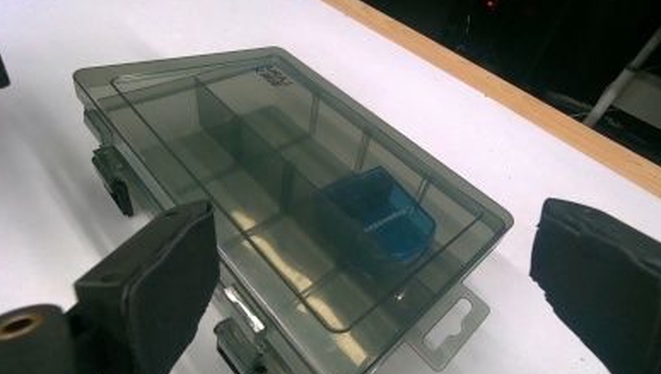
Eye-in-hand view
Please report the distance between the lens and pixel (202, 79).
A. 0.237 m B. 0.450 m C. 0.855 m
A. 0.237 m
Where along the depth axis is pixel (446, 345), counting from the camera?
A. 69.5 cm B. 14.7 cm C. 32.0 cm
B. 14.7 cm
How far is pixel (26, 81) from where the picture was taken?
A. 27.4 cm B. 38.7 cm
A. 27.4 cm
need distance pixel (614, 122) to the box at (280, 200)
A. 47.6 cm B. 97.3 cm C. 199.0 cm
C. 199.0 cm
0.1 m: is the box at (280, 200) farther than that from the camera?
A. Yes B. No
A. Yes
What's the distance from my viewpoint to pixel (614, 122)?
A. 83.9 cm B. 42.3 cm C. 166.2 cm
C. 166.2 cm
